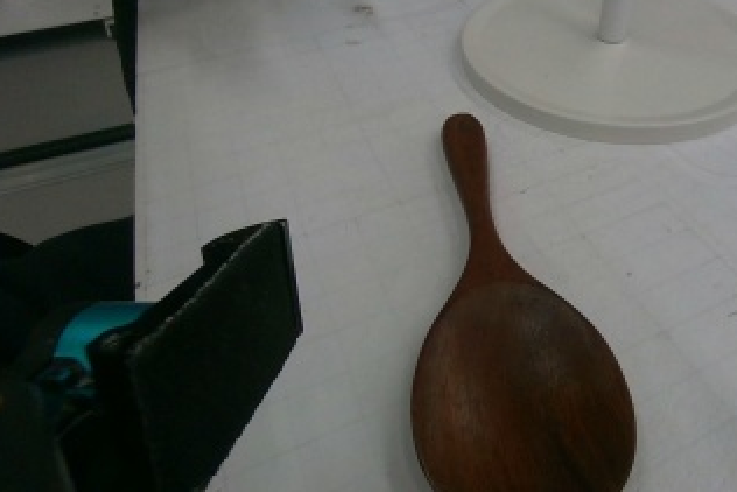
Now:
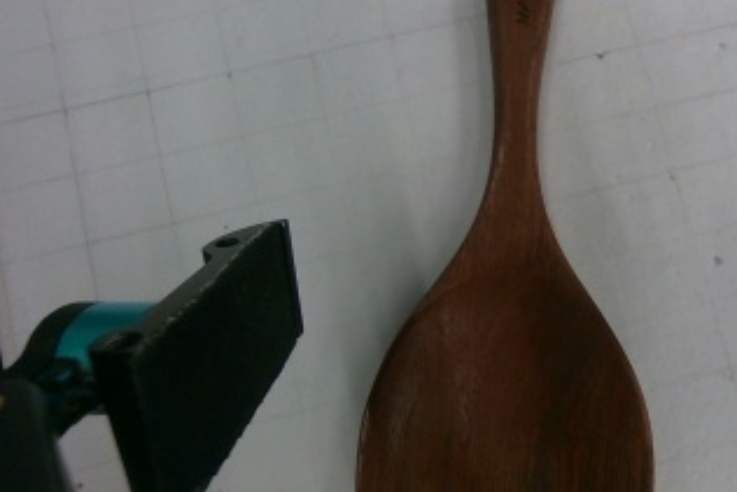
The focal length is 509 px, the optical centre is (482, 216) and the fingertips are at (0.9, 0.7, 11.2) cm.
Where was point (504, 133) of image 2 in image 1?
[474, 218]
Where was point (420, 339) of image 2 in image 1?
[444, 330]
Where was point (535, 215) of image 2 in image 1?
[502, 254]
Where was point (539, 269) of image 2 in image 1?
[513, 278]
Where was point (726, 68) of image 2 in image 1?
[596, 184]
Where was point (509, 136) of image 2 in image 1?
[477, 221]
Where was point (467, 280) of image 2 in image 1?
[468, 292]
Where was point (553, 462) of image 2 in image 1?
[557, 406]
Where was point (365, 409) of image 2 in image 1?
[410, 397]
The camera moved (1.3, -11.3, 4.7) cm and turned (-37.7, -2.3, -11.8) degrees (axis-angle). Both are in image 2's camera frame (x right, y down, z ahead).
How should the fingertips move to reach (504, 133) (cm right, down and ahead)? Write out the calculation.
In image 1: (474, 218)
Lens distortion: small
Without the rotation = (474, 218) rotated by (37.7, 2.3, 11.8) degrees = (537, -171)
Shift in y = -171 − 133 = -304 px
Pixels from centre = -171 − 216 = -387 px
Depth = (focal length × move down − pixels from centre × move ahead) / shift = (509 × (-11.3) − (-387) × 4.7) / (-304) = (-5751.7 − (-1818.9)) / (-304) = -3932.8 / (-304) = 12.9 cm
Right of the camera = (x − centre x) × depth / focal length = (504 − 482) × 12.9 / 509 = 0.6 cm
Down from the camera = (y − centre y) × depth / focal length = (133 − 216) × 12.9 / 509 = -2.1 cm
Offset = (right, down, depth) − fingertips = (0.6, -2.1, 12.9) − (0.9, 0.7, 11.2) = (-0.3, -2.8, 1.7) cm
Would the fingertips close on that exact spot? no
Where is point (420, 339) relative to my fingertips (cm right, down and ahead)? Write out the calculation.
In image 1: (444, 330)
Lens distortion: small
Without the rotation = (444, 330) rotated by (37.7, 2.3, 11.8) degrees = (476, -29)
Shift in y = -29 − 339 = -368 px
Pixels from centre = -29 − 216 = -245 px
Depth = (focal length × move down − pixels from centre × move ahead) / shift = (509 × (-11.3) − (-245) × 4.7) / (-368) = (-5751.7 − (-1151.5)) / (-368) = -4600.2 / (-368) = 12.5 cm
Right of the camera = (x − centre x) × depth / focal length = (420 − 482) × 12.5 / 509 = -1.5 cm
Down from the camera = (y − centre y) × depth / focal length = (339 − 216) × 12.5 / 509 = 3.0 cm
Offset = (right, down, depth) − fingertips = (-1.5, 3.0, 12.5) − (0.9, 0.7, 11.2) = (-2.4, 2.3, 1.3) cm
Would the fingertips close on that exact spot? no
